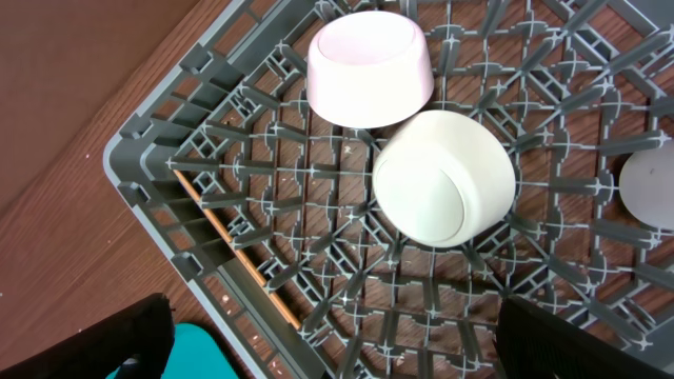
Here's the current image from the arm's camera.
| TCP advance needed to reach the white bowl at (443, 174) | 15.9 cm |
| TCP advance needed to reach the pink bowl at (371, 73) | 20.6 cm |
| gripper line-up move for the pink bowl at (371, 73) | right by 2.7 cm, then up by 4.2 cm |
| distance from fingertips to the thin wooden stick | 31.2 cm |
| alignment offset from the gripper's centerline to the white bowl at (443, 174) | right by 7.9 cm, then down by 2.3 cm |
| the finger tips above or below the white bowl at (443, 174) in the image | below |
